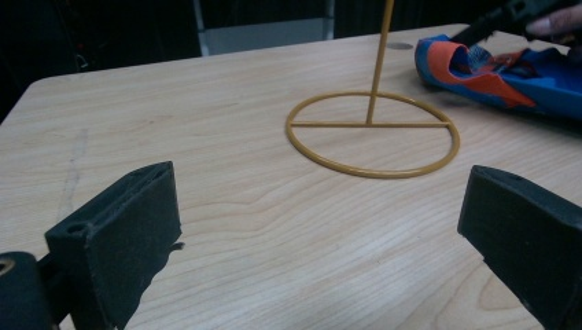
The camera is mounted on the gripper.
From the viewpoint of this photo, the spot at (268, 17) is 190.4 centimetres away.
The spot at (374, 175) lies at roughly 22.6 centimetres from the camera.
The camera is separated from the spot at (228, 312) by 14.5 centimetres.
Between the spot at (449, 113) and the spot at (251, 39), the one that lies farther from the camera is the spot at (251, 39).
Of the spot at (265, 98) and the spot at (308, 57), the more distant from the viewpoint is the spot at (308, 57).
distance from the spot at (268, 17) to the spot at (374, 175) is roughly 194.3 centimetres
